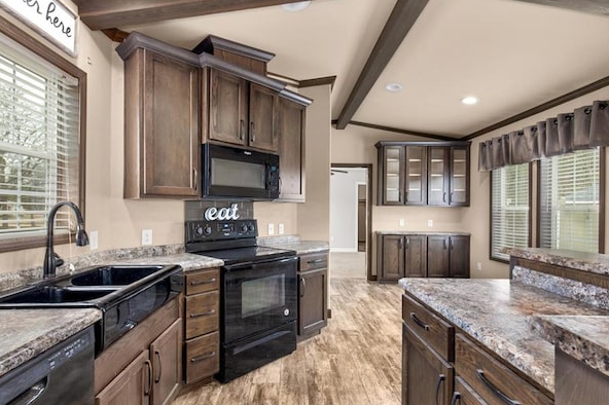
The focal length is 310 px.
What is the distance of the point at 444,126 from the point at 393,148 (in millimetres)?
860

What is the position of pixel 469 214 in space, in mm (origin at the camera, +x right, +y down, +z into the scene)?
(2875, 210, 5559)

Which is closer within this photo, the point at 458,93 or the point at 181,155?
the point at 181,155

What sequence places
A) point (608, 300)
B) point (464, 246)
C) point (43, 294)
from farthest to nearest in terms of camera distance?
point (464, 246) → point (43, 294) → point (608, 300)

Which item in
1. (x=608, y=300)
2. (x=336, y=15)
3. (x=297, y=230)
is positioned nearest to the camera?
(x=608, y=300)

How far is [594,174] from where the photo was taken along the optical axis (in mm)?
3361

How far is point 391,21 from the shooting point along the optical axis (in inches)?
97.3

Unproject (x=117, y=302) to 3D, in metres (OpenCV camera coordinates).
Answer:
(-0.76, 0.41, 1.25)

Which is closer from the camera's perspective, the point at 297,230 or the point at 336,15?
the point at 336,15

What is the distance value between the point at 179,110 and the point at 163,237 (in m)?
1.01

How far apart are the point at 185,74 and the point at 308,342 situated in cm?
257

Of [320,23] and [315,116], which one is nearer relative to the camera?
[320,23]

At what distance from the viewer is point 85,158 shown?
1968 millimetres

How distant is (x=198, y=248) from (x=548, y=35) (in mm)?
3270

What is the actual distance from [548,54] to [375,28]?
60.3 inches

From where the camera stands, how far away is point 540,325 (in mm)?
641

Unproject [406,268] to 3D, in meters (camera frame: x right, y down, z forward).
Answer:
(1.73, 1.12, 5.34)

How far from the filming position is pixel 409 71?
337 centimetres

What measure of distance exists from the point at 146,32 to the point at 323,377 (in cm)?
301

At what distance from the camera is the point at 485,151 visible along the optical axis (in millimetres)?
5043

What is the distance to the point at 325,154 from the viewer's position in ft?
12.2

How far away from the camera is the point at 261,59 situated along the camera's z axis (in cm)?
291

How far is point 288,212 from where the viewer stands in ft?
11.7
